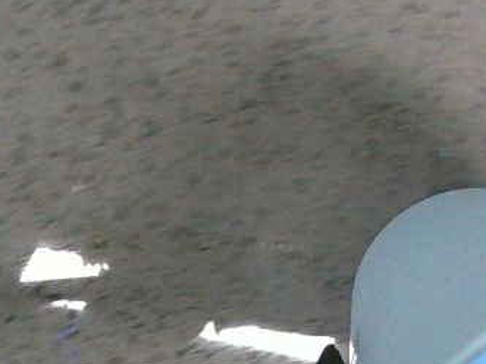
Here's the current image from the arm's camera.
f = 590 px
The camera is 15.3 cm above the work surface.
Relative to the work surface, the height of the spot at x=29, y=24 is 0.0 cm.
